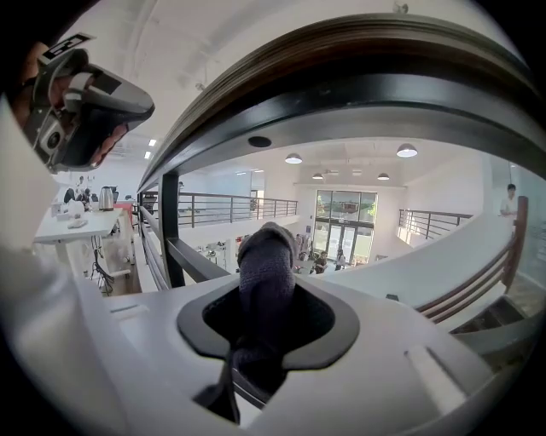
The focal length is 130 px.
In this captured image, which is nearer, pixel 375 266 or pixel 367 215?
pixel 375 266

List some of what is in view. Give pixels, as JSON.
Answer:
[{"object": "rail", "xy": [342, 68]}, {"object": "cloth", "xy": [266, 250]}]

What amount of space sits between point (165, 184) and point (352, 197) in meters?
7.429

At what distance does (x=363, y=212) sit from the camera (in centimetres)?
580.9

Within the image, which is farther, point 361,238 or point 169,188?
point 361,238

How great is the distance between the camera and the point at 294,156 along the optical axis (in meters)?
3.366

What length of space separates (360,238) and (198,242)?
7261 millimetres

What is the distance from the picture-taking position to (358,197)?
590.3 cm

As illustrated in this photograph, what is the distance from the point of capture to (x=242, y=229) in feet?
13.393

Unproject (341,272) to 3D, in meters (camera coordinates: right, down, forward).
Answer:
(0.850, 0.711, 1.361)

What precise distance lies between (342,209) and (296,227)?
2858 millimetres

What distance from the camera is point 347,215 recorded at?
6316 millimetres

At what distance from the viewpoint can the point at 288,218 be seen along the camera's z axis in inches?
259.77

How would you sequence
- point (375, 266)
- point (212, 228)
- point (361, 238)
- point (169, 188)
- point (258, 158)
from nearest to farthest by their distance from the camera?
point (169, 188), point (375, 266), point (212, 228), point (258, 158), point (361, 238)

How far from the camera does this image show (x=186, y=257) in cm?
18.9

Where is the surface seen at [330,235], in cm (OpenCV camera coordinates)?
(337.5, 125.8, 687.8)

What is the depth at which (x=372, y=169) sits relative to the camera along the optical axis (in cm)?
490.7

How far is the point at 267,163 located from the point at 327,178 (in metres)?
3.295
